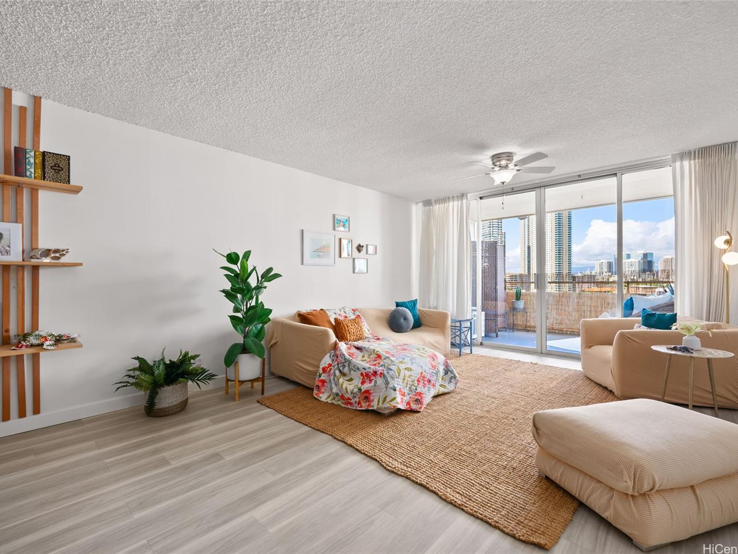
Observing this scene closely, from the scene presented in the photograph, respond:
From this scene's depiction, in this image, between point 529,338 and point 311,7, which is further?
point 529,338

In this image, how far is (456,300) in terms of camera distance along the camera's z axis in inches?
233

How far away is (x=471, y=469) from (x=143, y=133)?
3.85m

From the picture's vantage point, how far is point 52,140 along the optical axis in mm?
2722

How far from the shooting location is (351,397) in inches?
120

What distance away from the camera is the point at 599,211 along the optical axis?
4706mm

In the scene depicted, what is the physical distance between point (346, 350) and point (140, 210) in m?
2.32

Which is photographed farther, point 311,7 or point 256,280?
point 256,280

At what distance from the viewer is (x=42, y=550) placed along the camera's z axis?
145 centimetres

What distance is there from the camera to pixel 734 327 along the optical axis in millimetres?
3084

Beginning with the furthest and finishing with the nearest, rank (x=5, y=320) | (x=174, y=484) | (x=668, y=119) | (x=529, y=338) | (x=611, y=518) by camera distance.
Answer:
(x=529, y=338)
(x=668, y=119)
(x=5, y=320)
(x=174, y=484)
(x=611, y=518)

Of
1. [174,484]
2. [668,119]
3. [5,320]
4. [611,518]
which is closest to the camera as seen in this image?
[611,518]

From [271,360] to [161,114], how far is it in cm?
272

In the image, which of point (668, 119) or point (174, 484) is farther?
point (668, 119)

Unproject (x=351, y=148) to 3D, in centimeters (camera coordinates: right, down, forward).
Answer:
(-19, -140, 375)

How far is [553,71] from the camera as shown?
2.34 metres

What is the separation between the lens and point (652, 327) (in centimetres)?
346

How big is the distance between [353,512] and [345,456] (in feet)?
1.82

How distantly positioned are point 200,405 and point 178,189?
6.89 ft

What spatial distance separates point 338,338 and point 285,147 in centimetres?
217

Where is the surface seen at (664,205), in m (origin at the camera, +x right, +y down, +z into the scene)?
(3.57, -0.86, 4.20)

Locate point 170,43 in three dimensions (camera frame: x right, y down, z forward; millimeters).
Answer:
(-1193, -1399, 2049)

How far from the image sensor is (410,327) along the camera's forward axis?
15.5 feet
